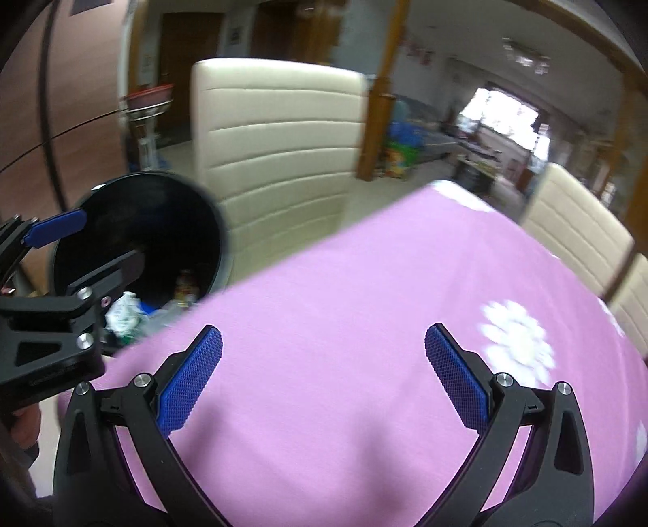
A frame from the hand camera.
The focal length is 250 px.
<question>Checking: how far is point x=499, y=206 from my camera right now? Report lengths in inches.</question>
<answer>104.7</answer>
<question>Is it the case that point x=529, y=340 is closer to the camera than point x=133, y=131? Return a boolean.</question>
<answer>true</answer>
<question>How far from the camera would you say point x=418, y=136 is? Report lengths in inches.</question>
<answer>86.1</answer>
